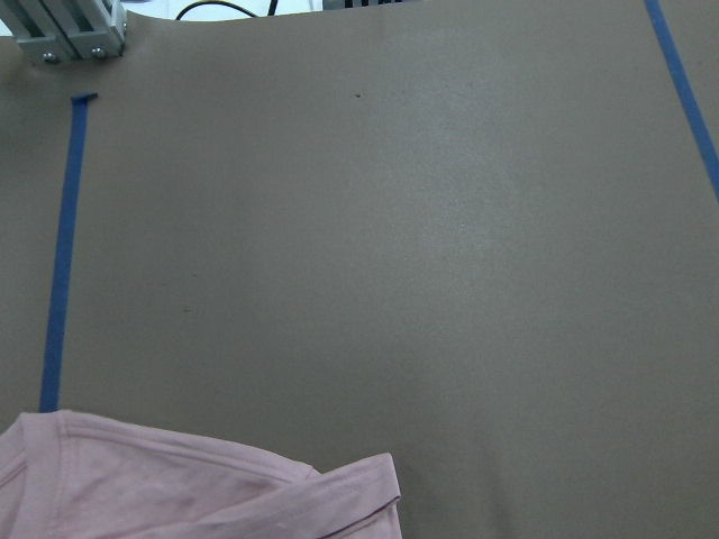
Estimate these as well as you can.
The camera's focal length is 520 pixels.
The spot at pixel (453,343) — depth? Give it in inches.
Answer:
11.3 inches
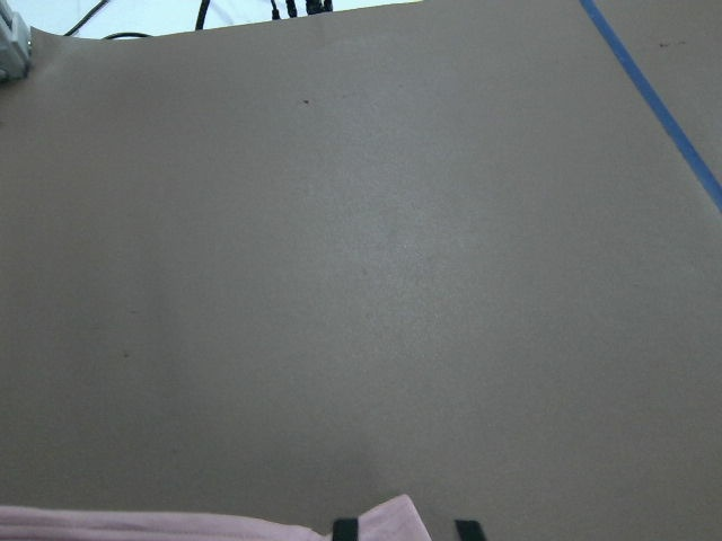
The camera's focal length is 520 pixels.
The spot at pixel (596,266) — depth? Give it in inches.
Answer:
10.7 inches
